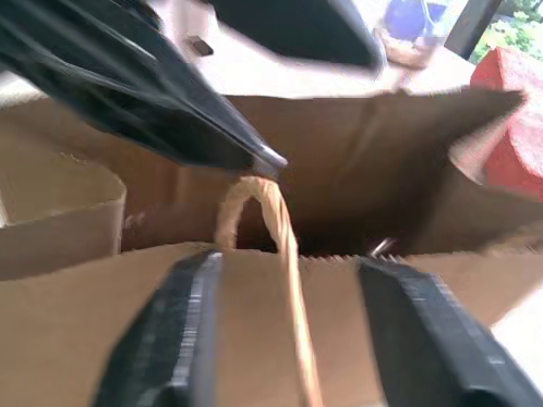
Input: Say which is more distant from the camera: the point at <389, 29> or the point at <191, 110>.
Output: point at <389, 29>
Input: The point at <415, 313> closer than 30mm to the lens? (yes/no)
Output: No.
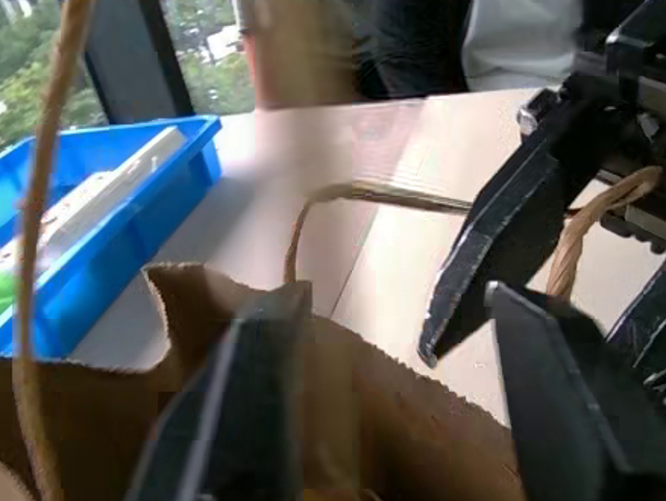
Input: Say which is more distant from the camera: the point at <187, 128> or the point at <463, 325>.
Output: point at <187, 128>
Input: The point at <615, 52> closer than 80mm to the lens? (yes/no)
Output: No.
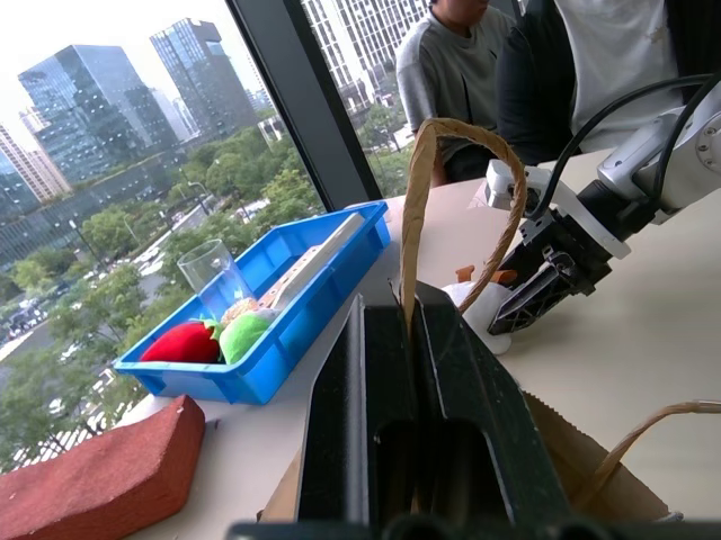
Input: Say which is more distant from the camera: the point at <295, 322> or the point at <582, 198>.
Output: point at <295, 322>
Input: The point at <160, 515> closer than 100mm to the lens? (yes/no)
Output: No.
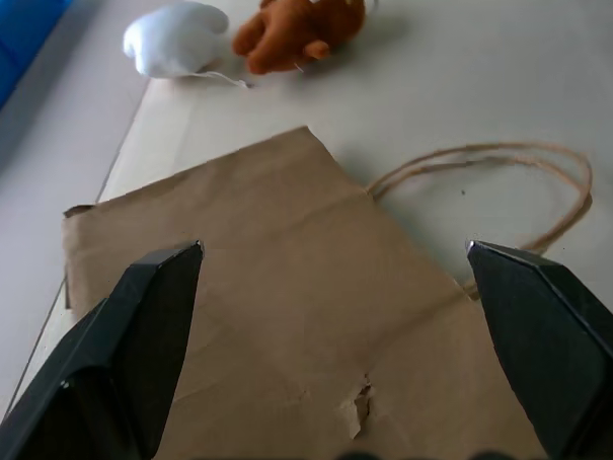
Input: Say which is more distant from the camera: the point at <138, 55> or the point at <188, 280>.
Output: point at <138, 55>
Input: The point at <570, 414> closer than 40mm to the lens? (yes/no)
Output: No.
